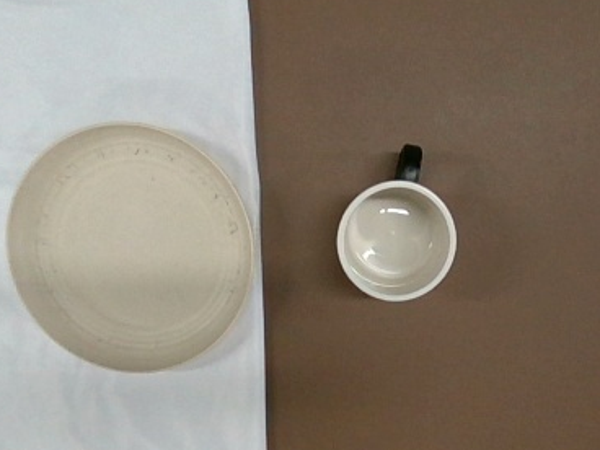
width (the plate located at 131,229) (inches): 8.8
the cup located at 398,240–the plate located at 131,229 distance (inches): 9.8
